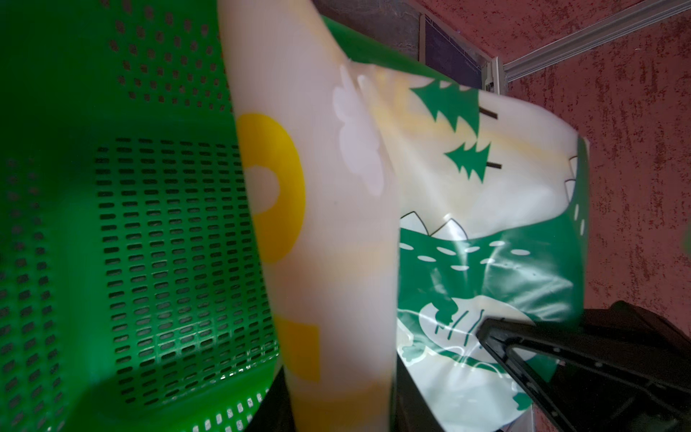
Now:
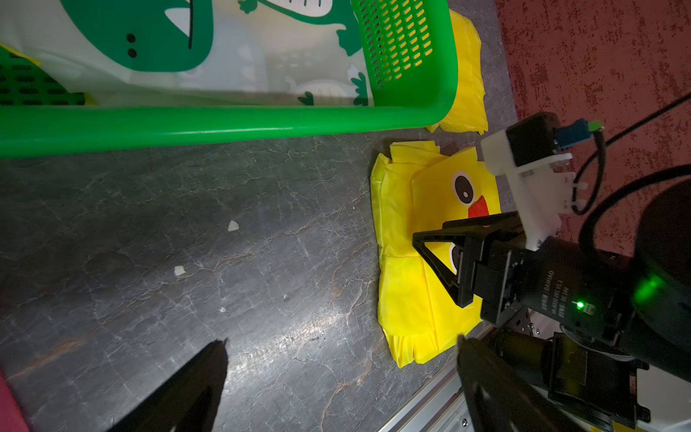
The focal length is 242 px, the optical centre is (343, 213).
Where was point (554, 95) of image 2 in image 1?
hidden
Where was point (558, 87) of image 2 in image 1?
hidden
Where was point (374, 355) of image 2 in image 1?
out of view
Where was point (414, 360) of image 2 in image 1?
out of view
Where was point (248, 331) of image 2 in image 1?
out of view
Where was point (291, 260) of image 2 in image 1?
out of view
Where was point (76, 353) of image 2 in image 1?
out of view
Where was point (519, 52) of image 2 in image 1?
hidden
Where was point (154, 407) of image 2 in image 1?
on the gripper
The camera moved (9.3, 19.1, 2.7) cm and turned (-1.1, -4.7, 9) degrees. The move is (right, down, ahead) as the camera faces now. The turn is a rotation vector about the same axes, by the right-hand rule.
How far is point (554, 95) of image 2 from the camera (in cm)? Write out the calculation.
Same point in image 1: hidden, so can't triangulate
Depth: about 51.9 cm
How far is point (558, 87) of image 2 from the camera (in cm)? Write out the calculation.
Same point in image 1: hidden, so can't triangulate
Depth: about 51.2 cm
